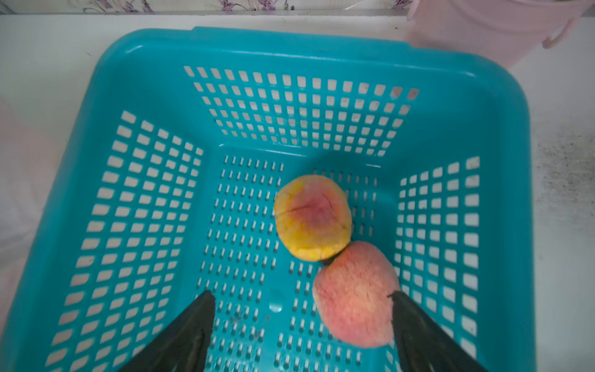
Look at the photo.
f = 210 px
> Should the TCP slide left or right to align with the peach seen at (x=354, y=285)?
Right
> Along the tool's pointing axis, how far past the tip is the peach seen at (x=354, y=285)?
About 3.7 cm
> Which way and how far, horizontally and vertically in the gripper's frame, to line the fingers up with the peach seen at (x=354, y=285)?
Right 3.7 cm, then down 3.4 cm
